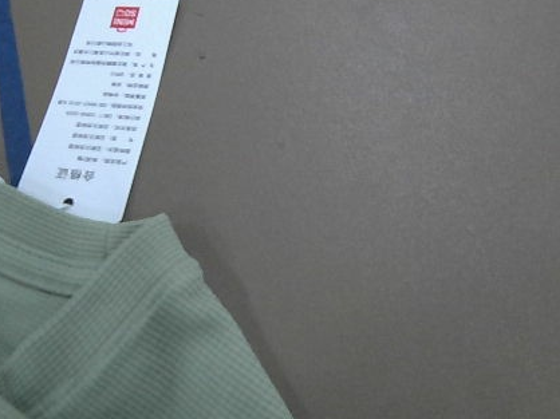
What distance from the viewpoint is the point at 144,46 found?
23.9cm

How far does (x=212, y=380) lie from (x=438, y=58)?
0.443ft

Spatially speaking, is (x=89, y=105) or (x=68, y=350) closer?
(x=68, y=350)

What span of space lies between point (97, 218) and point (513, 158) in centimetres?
14.0

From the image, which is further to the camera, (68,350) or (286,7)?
(286,7)

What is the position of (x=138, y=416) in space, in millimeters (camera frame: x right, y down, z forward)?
(-41, 60, 183)

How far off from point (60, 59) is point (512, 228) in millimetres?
178

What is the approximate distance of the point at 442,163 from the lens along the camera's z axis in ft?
0.668

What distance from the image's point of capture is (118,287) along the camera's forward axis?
0.632ft

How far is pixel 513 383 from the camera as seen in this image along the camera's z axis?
0.172 meters

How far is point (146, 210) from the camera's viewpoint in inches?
8.28

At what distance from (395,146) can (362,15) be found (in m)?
0.059

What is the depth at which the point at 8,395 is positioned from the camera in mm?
191

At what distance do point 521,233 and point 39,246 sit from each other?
15.6 cm

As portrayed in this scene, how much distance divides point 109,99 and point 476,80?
134 mm

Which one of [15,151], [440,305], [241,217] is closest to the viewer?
[440,305]

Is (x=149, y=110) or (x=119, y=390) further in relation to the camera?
(x=149, y=110)

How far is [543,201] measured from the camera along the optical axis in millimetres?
194

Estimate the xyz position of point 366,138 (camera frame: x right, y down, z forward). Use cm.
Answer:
(3.0, -2.4, 21.1)

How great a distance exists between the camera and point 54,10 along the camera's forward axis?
253 mm

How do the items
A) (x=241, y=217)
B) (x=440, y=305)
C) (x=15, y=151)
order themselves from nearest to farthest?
1. (x=440, y=305)
2. (x=241, y=217)
3. (x=15, y=151)

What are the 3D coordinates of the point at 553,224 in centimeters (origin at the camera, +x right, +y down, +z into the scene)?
(8.4, 0.4, 19.0)

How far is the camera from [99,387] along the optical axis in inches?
7.32
